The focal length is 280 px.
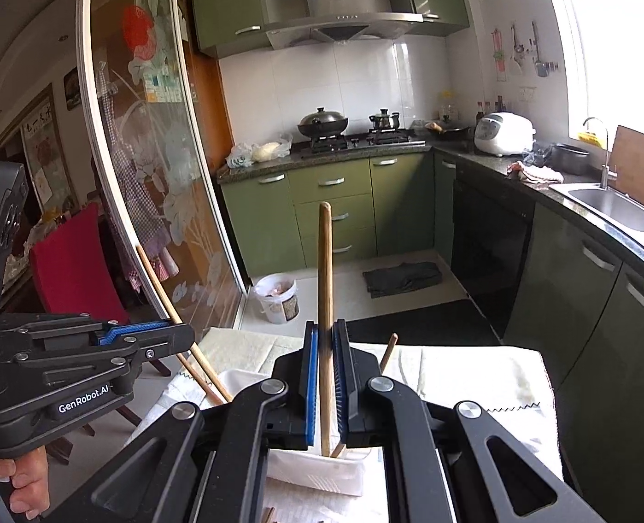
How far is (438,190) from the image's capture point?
1.540 m

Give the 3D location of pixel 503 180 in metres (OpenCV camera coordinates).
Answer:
(0.671, -0.298, 0.863)

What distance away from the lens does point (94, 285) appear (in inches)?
33.32

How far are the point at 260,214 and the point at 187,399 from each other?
135.8 centimetres

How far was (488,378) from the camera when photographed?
0.326 metres

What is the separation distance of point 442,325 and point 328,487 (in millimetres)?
1256

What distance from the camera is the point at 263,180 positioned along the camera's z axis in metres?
1.520

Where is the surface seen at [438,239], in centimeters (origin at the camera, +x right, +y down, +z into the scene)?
(74.5, -14.2, 171.3)

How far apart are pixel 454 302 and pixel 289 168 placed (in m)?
1.178

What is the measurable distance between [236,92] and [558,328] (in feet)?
7.340

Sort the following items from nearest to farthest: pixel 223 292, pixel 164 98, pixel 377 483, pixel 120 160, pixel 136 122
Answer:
pixel 377 483, pixel 120 160, pixel 136 122, pixel 164 98, pixel 223 292

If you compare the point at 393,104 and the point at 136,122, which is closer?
the point at 136,122

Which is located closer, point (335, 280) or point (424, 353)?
point (424, 353)

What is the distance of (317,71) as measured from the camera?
167.0 centimetres

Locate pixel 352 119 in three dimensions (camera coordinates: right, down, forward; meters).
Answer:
(0.221, -1.019, 1.854)

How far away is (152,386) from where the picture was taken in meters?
1.209

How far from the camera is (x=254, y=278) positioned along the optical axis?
1883mm

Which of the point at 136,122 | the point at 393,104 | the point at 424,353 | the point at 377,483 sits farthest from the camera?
the point at 393,104

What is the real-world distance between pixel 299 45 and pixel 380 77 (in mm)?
622

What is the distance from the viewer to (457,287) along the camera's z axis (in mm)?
1541

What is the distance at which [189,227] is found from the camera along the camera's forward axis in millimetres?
1168

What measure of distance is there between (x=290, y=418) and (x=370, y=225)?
1691 millimetres
